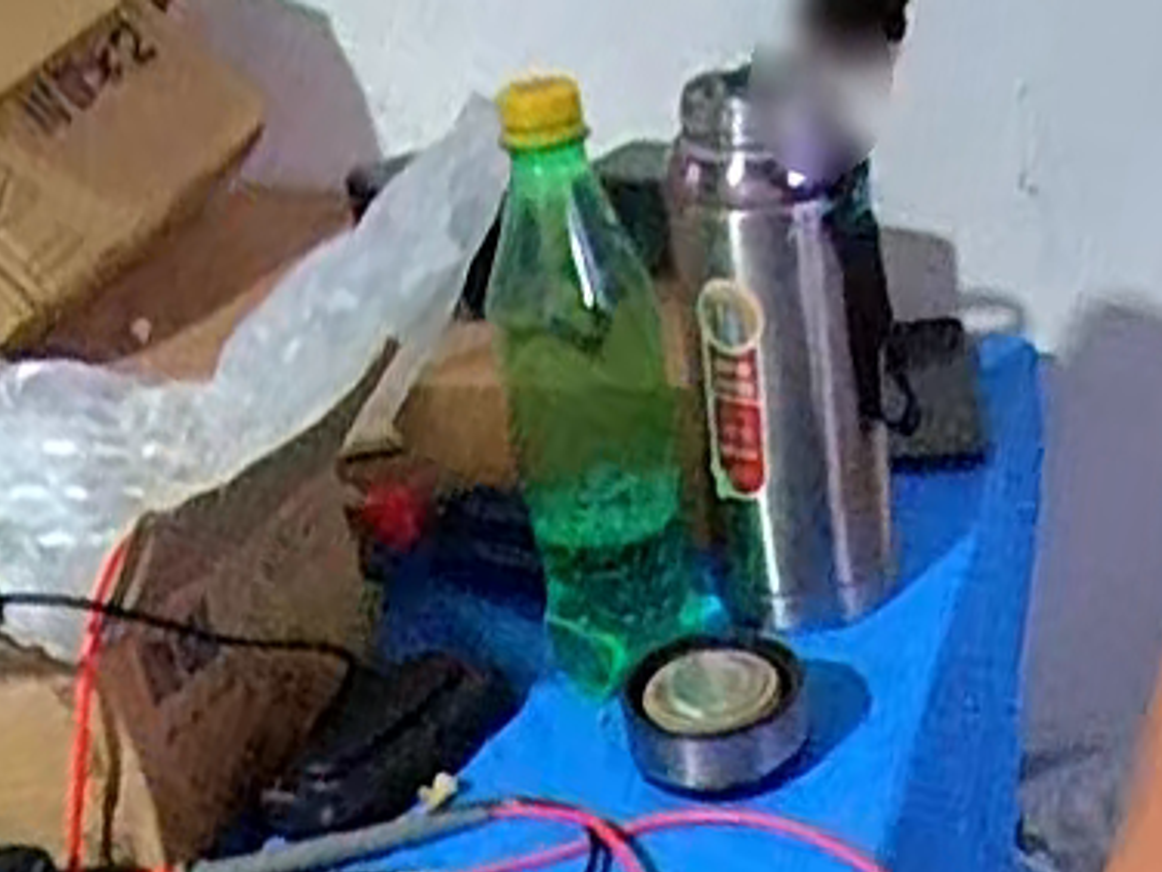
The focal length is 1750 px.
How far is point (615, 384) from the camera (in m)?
0.640
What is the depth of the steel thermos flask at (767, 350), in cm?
70.0
